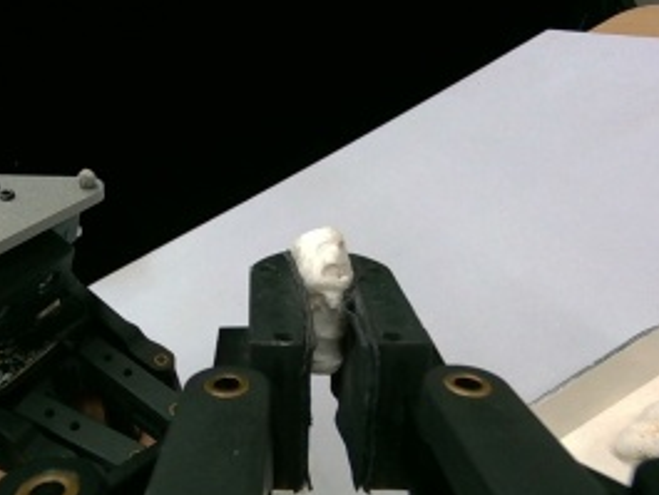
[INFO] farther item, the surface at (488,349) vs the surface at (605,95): The surface at (605,95)
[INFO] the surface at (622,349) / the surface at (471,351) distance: 7 centimeters
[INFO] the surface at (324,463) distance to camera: 24 centimeters
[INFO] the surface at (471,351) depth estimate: 27 centimeters
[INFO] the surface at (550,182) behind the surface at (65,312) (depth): 17 centimeters
